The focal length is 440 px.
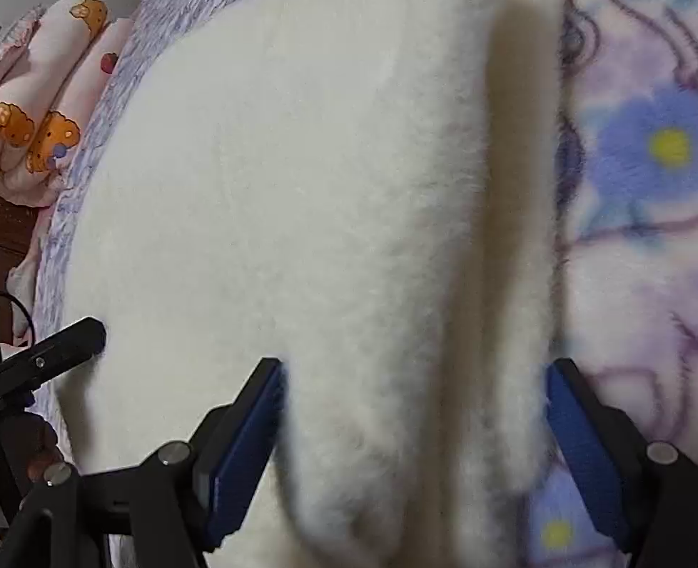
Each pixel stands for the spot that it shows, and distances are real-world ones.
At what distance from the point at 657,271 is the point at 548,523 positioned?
78mm

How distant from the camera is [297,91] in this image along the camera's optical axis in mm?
141

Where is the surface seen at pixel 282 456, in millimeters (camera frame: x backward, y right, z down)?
(-104, -18, 43)

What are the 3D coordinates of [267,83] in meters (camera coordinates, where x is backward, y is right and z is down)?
(-0.157, -0.034, -0.077)

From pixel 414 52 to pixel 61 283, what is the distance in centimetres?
81.0

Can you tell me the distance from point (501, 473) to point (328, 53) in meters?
0.14

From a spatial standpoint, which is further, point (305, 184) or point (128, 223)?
point (128, 223)

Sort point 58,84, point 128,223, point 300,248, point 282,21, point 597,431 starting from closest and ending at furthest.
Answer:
point 597,431 → point 300,248 → point 282,21 → point 128,223 → point 58,84

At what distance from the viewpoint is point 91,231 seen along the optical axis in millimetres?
225

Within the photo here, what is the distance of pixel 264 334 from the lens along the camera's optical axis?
0.415ft

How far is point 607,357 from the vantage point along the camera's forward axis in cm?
10.1

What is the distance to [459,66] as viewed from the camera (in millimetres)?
93

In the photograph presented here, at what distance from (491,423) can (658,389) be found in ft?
0.15

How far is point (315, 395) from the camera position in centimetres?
10.2

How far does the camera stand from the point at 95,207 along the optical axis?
0.754 feet

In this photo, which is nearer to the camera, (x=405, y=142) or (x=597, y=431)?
(x=597, y=431)

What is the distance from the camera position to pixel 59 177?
1140 mm
